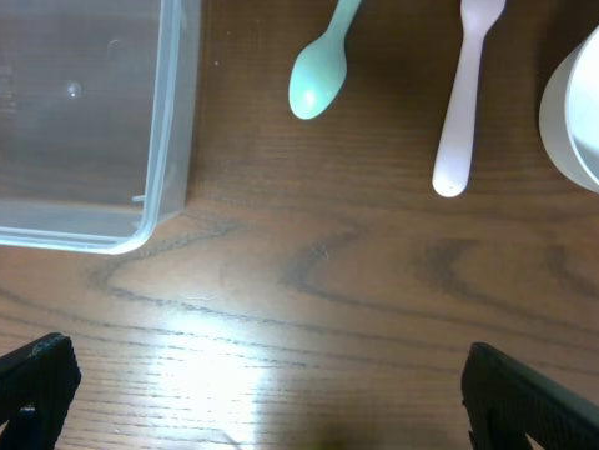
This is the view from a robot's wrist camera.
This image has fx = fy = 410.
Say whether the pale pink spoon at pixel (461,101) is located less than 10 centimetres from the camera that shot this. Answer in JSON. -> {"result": false}
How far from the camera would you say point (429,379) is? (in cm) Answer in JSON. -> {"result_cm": 28.8}
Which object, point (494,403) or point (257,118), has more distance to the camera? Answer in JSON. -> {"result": "point (257,118)"}
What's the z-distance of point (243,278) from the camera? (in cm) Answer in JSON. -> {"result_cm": 27.9}
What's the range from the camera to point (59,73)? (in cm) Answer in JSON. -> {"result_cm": 26.3}
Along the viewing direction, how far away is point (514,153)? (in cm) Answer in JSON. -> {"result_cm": 27.5}
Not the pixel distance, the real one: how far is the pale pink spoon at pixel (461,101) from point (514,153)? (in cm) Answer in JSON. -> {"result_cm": 4.9}
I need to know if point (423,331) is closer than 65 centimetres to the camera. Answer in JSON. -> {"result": true}
